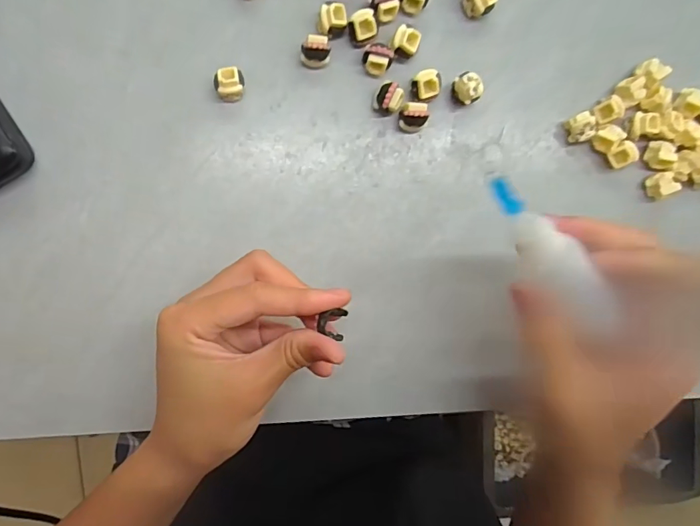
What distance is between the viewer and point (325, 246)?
0.932 feet

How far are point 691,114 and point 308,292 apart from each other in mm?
248

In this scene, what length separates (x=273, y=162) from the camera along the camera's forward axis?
0.904ft

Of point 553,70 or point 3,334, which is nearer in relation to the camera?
point 3,334

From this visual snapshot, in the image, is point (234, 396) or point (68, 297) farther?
point (68, 297)

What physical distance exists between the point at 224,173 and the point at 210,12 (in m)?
0.088

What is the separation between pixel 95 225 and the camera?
0.262 m

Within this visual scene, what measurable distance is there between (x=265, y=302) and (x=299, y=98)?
12.8cm

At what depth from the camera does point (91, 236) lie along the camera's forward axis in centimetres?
26.1

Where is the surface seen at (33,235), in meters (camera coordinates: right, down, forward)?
(-0.181, -0.016, 0.258)

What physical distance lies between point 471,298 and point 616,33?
17.7cm

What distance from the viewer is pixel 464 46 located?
0.289 meters

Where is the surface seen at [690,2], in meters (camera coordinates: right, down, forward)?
(0.195, -0.150, 0.308)

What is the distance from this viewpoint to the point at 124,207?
26.4 centimetres

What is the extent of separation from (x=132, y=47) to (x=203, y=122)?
5.5 cm

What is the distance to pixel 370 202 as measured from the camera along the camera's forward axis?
0.932ft

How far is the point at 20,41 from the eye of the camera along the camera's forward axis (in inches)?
9.92

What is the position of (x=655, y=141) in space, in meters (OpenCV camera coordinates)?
(0.174, -0.069, 0.300)

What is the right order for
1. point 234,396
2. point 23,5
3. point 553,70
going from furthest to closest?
point 553,70 > point 23,5 > point 234,396

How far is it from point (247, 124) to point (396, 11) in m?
0.101

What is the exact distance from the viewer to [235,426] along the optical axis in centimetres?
21.6

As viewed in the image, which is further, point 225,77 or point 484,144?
point 484,144

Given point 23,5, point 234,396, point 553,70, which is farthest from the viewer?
point 553,70
